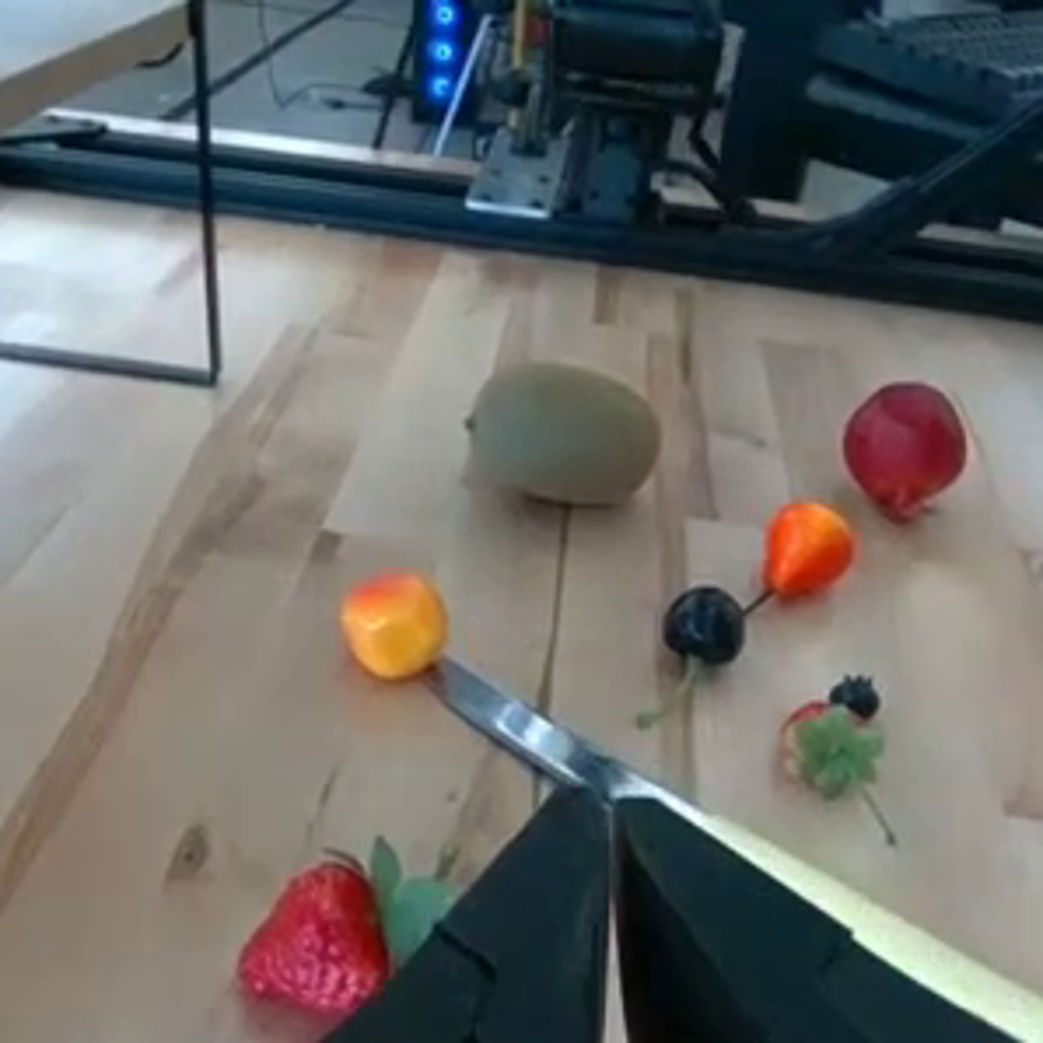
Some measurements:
From the camera, how far is the knife in millimetres? Answer in a sentence. -> That's 333 millimetres.
Work out how long the kiwi is. Measure in millimetres. Tell me briefly. -> around 69 millimetres
What's the kiwi's width in millimetres? Answer in a sentence. -> I'd put it at 48 millimetres.
open gripper how much for the red apple-like ball in millimetres? Tell me briefly. -> Roughly 48 millimetres.
How much is the distance from the kiwi at pixel (561, 432) to the red apple-like ball at pixel (904, 425) in millimetres? Tell me briefly. -> About 137 millimetres.
